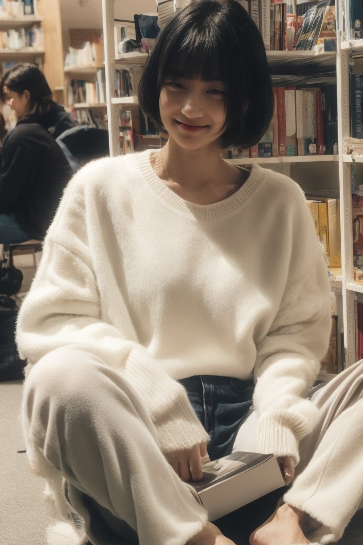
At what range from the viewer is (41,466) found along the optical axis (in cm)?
140

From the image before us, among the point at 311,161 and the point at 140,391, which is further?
the point at 311,161

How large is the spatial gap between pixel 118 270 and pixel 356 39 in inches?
35.7

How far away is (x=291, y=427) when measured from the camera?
58.6 inches

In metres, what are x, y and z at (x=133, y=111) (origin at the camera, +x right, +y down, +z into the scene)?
(-0.19, -0.65, 3.18)

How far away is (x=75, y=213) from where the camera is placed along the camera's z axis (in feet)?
5.19

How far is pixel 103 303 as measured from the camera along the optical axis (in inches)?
61.1

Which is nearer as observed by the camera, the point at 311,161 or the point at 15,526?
the point at 15,526

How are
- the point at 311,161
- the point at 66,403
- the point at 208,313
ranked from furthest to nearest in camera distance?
the point at 311,161 > the point at 208,313 > the point at 66,403

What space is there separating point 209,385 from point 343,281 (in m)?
0.68

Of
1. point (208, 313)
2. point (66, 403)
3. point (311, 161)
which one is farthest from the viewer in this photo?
point (311, 161)

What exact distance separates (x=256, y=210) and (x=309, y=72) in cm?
125

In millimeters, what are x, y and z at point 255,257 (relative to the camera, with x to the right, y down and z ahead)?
(156, -32, 1652)

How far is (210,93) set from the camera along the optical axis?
156cm

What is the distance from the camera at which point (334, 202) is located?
2.55 m

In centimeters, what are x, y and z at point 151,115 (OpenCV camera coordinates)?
(-7, -34, 171)

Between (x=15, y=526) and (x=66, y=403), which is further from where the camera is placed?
(x=15, y=526)

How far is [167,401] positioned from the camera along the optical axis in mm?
1407

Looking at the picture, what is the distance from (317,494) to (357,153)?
3.03ft

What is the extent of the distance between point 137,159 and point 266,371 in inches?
20.7

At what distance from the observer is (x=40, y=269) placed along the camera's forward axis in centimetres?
157

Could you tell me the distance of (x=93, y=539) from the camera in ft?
4.85

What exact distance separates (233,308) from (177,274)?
0.13 m
